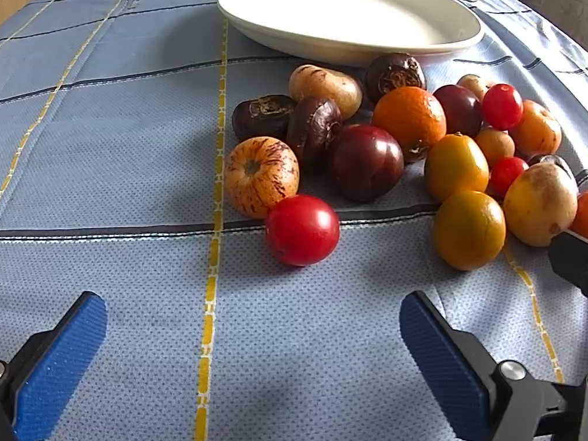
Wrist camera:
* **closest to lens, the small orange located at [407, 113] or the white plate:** small orange
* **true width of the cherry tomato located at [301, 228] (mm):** 32
